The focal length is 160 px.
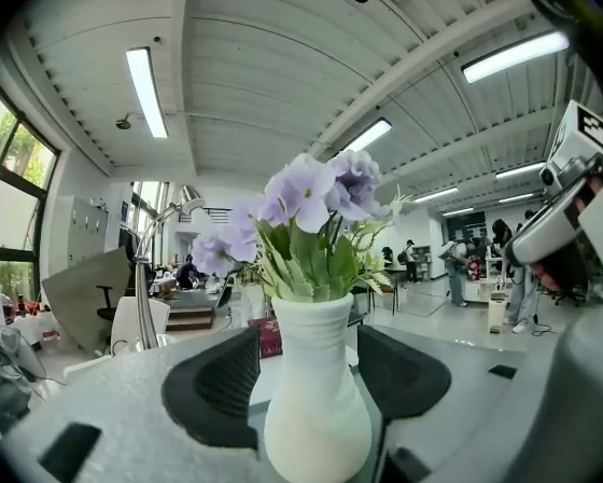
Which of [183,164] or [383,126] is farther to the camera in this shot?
[183,164]

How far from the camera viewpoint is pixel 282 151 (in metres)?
2.642

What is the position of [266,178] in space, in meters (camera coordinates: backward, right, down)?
(-3.407, -0.766, -1.372)

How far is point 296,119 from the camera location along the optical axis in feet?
6.384

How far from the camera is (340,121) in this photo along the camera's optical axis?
6.092ft

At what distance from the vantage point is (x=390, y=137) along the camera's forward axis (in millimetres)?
2157

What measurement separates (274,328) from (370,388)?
0.404 meters

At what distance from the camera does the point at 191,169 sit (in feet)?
8.651

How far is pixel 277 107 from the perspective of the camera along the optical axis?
173.5cm

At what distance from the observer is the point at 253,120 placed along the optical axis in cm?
190.7

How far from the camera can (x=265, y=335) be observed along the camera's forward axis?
37.1 cm

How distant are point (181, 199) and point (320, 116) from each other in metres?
2.292

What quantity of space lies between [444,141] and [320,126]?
2.197 meters

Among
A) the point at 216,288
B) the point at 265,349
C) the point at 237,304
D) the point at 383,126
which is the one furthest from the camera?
the point at 216,288

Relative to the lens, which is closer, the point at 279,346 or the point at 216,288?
the point at 279,346

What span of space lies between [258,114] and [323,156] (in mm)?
1351

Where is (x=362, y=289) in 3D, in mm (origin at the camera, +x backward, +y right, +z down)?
(-2781, 1112, 880)
